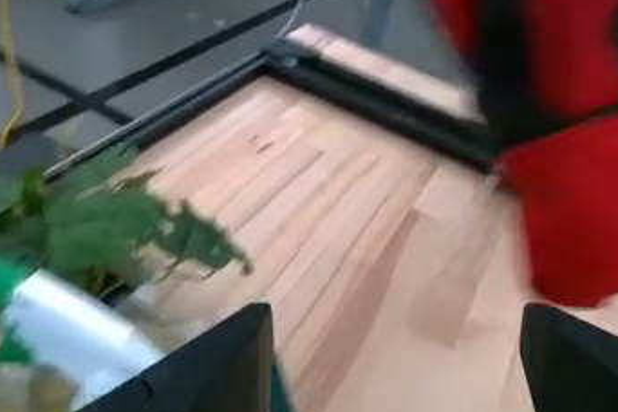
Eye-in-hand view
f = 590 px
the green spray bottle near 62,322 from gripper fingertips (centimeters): 16
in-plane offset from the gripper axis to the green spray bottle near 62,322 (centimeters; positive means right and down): [-12, 5]
